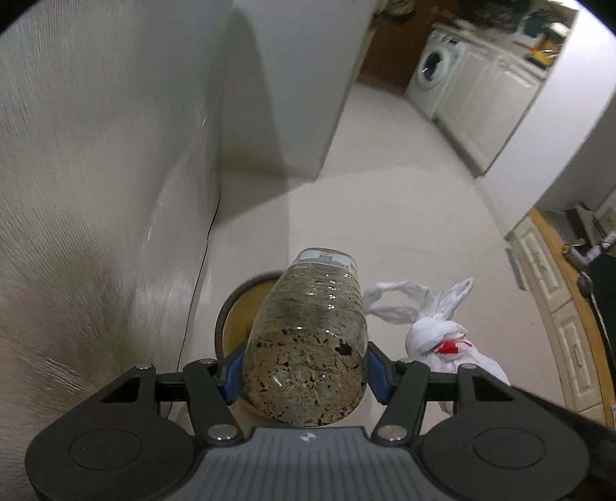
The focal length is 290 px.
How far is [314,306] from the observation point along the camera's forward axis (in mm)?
125

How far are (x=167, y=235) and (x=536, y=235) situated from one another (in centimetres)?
150.4

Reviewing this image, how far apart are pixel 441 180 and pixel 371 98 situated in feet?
3.58

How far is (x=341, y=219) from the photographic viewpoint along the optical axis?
39.38 inches

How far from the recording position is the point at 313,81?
0.75 metres

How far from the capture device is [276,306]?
129mm

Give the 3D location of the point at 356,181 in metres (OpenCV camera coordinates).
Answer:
(0.210, -0.427, 1.162)

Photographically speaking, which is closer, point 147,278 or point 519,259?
point 147,278

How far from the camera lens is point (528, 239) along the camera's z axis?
3.690ft

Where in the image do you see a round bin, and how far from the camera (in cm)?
(231, 308), 44.2 cm

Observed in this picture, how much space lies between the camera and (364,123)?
1.57m

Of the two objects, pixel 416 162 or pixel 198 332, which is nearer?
pixel 198 332

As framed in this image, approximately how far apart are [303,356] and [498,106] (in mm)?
1966

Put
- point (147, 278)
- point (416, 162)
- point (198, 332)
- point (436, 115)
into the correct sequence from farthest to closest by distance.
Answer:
point (436, 115) → point (416, 162) → point (198, 332) → point (147, 278)

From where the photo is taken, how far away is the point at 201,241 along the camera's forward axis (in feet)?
2.35

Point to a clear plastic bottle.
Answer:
(308, 347)

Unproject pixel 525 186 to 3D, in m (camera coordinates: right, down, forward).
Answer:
(1.137, -0.497, 1.118)

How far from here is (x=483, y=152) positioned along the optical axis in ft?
4.69

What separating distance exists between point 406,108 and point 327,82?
1.75 meters
